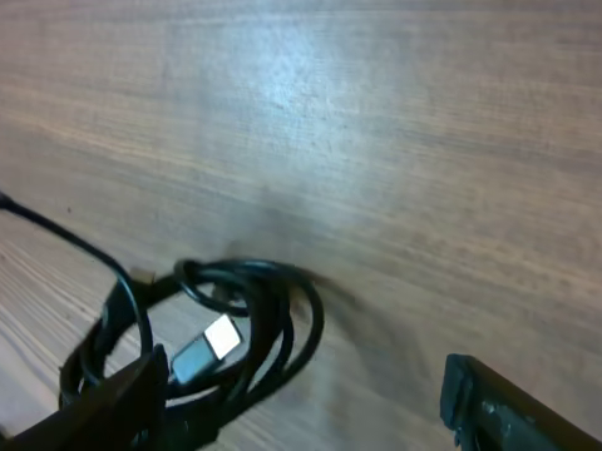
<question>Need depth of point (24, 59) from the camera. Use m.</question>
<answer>0.381 metres</answer>
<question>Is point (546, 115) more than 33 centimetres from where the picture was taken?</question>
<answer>no</answer>
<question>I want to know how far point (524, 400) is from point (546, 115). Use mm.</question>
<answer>138 millimetres</answer>
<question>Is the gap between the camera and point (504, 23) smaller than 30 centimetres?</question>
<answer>yes</answer>
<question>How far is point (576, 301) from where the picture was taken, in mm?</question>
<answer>165 millimetres</answer>
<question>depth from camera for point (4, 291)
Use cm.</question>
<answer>43.9 centimetres</answer>
